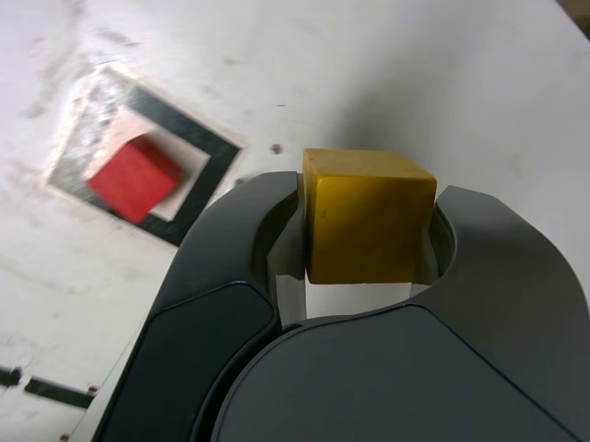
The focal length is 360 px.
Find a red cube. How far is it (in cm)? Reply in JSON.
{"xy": [131, 178], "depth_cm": 23.7}
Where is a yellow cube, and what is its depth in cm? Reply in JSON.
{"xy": [367, 215], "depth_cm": 10.3}
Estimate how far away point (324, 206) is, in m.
0.102
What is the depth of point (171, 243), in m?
0.295
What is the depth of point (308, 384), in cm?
5.6
